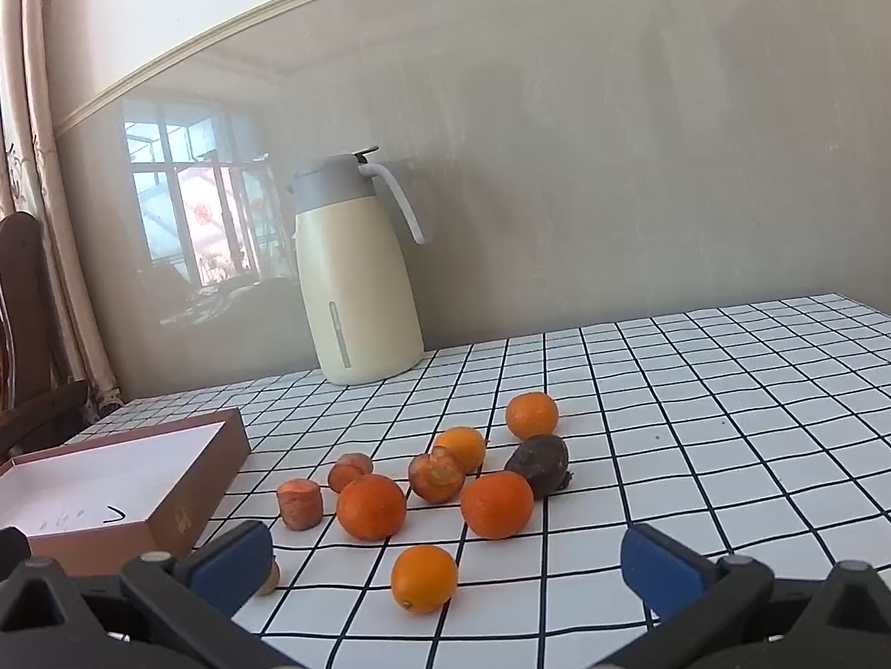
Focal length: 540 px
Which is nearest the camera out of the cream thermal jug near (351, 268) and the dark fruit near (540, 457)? The dark fruit.
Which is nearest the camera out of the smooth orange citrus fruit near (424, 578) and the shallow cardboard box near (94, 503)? The smooth orange citrus fruit.
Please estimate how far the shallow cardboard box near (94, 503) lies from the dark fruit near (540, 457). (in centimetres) 42 centimetres.
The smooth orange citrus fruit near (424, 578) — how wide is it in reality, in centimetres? 3 centimetres.
